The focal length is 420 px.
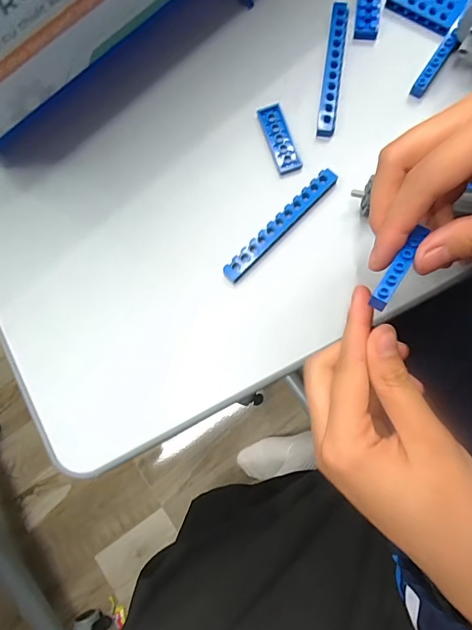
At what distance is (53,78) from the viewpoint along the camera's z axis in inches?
10.34

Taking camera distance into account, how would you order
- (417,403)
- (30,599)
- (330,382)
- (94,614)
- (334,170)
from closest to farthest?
(417,403)
(330,382)
(334,170)
(30,599)
(94,614)

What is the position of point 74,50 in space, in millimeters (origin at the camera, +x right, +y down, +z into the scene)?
(-98, -160, 257)

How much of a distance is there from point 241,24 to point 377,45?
0.096 metres

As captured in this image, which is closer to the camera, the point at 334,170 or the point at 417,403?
the point at 417,403

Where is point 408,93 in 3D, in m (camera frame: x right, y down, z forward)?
(0.116, -0.149, 0.284)

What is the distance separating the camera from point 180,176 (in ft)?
0.986

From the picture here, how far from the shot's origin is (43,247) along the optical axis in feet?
0.958

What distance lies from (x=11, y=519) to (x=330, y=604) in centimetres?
68.0

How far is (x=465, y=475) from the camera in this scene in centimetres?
19.0

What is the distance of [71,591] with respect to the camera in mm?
825

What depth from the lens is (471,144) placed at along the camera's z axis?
0.173 meters

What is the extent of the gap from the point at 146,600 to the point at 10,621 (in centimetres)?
63.8

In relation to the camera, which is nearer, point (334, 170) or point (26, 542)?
point (334, 170)

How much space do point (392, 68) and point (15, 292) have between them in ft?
0.976

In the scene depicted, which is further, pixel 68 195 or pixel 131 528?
pixel 131 528

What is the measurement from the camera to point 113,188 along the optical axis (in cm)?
30.0

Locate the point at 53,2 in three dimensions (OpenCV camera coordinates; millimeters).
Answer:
(-97, -166, 225)

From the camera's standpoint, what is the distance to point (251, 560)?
0.453 m

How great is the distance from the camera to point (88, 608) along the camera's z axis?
2.662 ft

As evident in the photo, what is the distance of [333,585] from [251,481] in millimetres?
429

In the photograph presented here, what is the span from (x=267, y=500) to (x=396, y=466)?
1.338 feet

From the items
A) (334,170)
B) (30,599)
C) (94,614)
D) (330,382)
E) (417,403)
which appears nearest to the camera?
(417,403)
